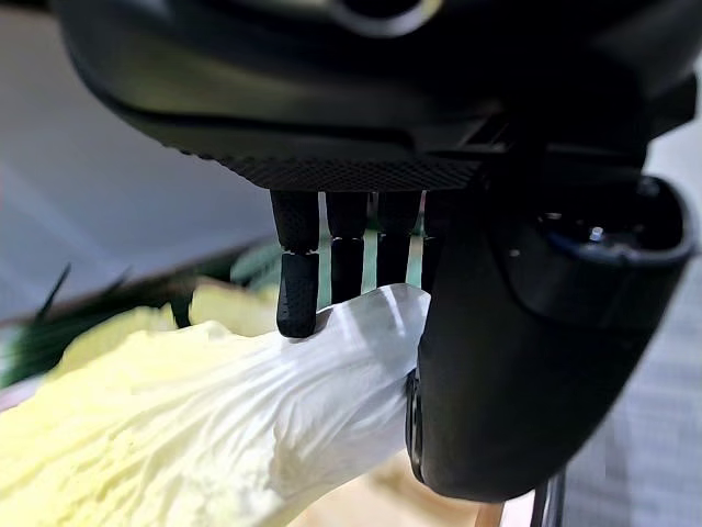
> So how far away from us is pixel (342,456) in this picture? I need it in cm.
11.5cm.
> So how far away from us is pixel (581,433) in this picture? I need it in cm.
6.2cm.
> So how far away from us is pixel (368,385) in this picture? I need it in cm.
12.1cm.
